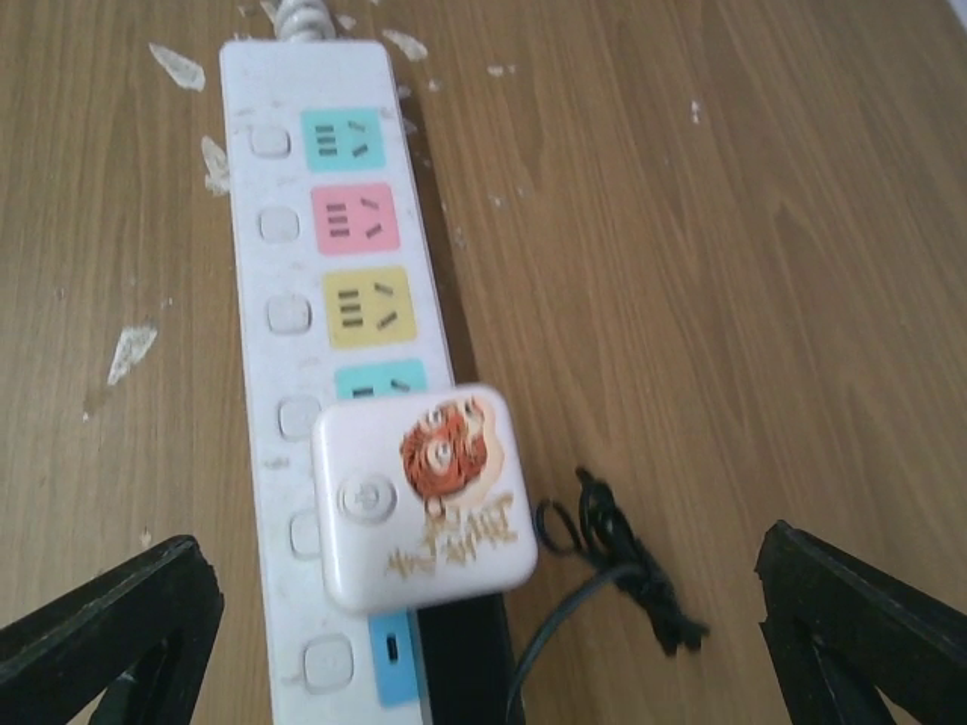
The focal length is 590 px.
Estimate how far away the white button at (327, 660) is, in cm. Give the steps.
True size ≈ 1.6 cm
Endpoints: (324, 638), (331, 688)
Apparent size = √((331 - 324)² + (688 - 638)²) = 50 px
Depth = focal length · true size / apparent size = 590 · 1.6 / 50 = 18.9 cm
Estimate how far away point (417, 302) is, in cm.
24.1
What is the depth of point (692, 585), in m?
0.253
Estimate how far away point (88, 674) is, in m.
0.067
